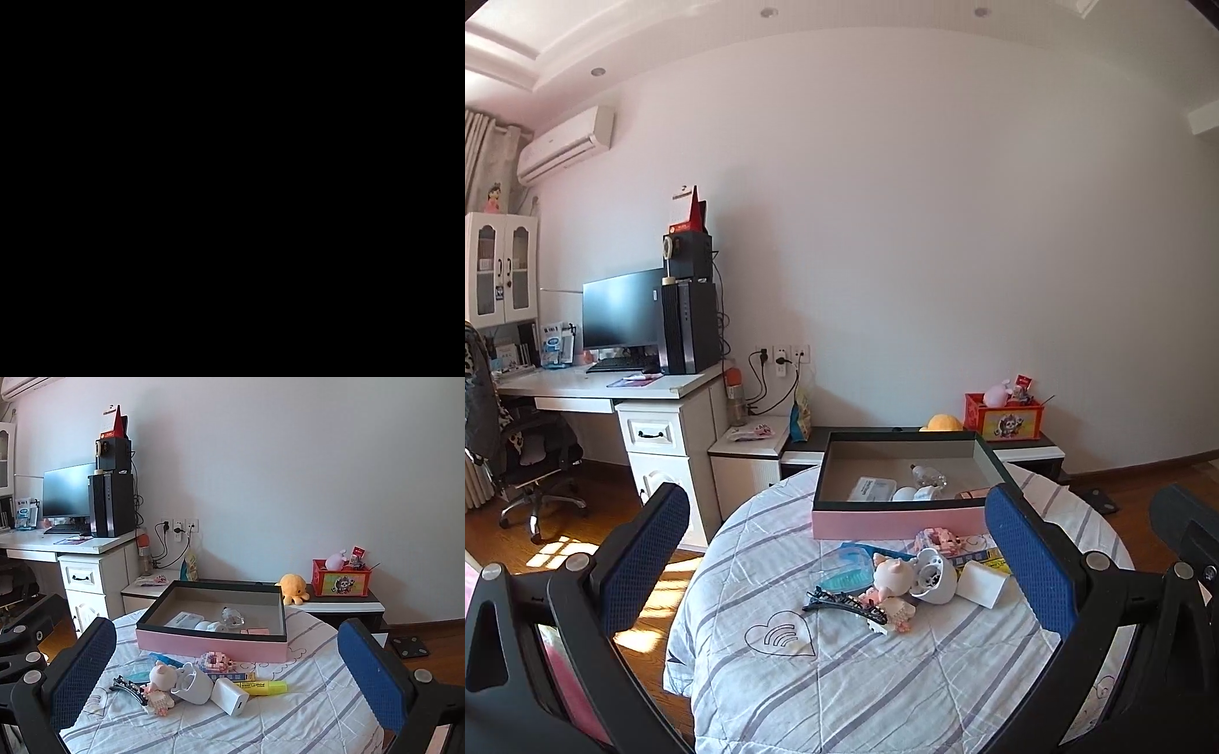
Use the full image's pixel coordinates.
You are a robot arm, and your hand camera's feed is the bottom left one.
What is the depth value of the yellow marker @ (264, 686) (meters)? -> 0.381
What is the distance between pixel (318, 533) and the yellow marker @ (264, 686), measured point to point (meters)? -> 1.354
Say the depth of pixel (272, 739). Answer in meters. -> 0.291
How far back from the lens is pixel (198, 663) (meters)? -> 0.434
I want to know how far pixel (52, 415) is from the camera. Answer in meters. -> 1.568
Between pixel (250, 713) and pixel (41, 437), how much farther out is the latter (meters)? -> 1.292
